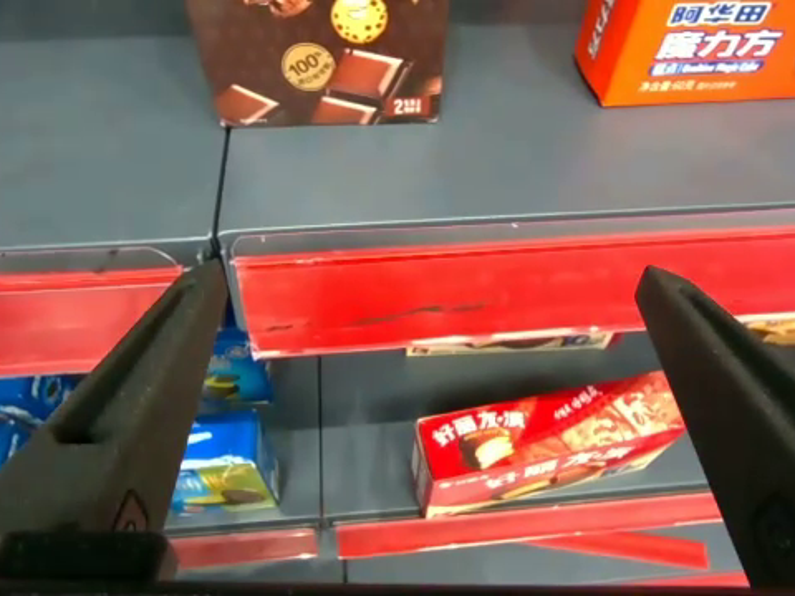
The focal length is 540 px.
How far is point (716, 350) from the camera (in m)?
0.095
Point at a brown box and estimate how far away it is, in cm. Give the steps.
Pixel: (312, 60)
Edges: (202, 62), (443, 62)
Size in pixels = 443 - 202 = 241 px
Actual size ≈ 9.0 cm
Distance from the camera = focal length * actual size / size in pixels = 540 * 9.0 / 241 = 20.2 cm
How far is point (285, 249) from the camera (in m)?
0.189
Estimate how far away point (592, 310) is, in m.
0.208
